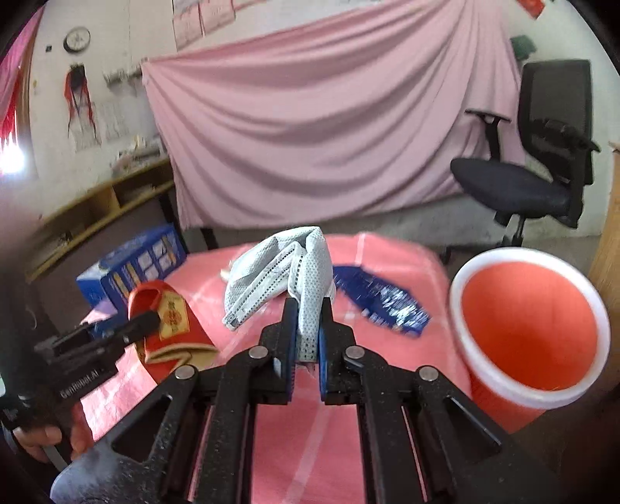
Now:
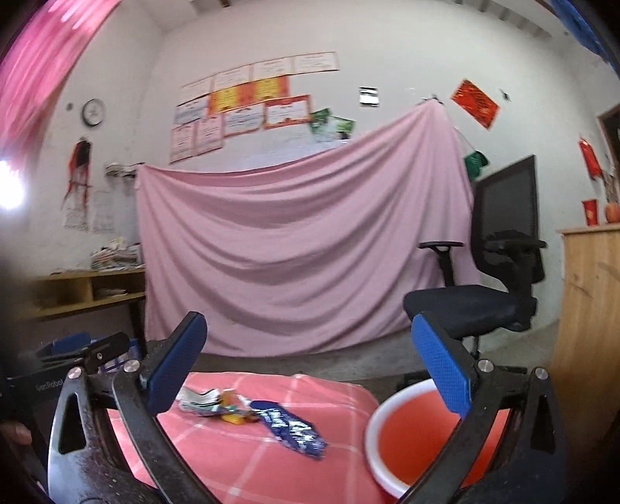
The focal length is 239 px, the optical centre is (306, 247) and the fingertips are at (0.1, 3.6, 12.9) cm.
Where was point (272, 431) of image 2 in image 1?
[359, 304]
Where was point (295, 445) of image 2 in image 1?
[389, 320]
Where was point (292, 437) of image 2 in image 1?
[385, 310]
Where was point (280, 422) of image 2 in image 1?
[367, 292]
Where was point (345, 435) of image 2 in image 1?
[434, 305]
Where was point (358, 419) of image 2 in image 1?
[439, 286]
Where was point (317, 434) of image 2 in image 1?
[417, 304]
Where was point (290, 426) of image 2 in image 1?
[382, 296]
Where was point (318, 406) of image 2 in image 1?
[395, 269]
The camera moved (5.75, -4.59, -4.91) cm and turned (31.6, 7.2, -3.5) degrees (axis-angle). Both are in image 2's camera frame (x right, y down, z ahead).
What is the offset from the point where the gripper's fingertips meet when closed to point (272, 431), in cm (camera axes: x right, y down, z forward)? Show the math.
In image 1: (359, 304)
Lens distortion: too large to triangulate
Depth ≈ 20.7 cm
Right of the camera ≈ -3.7 cm
Down from the camera ≈ 20.6 cm
From the fingertips = (right, down, depth) − fingertips = (-3.7, 20.6, 20.7) − (0.1, 3.6, 12.9) = (-3.8, 17.0, 7.8) cm
Between the fingers? no
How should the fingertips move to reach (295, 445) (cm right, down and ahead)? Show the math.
In image 1: (389, 320)
Lens distortion: too large to triangulate
Depth ≈ 18.6 cm
Right of the camera ≈ -1.2 cm
Down from the camera ≈ 20.8 cm
From the fingertips = (right, down, depth) − fingertips = (-1.2, 20.8, 18.6) − (0.1, 3.6, 12.9) = (-1.3, 17.2, 5.7) cm
Between the fingers? no
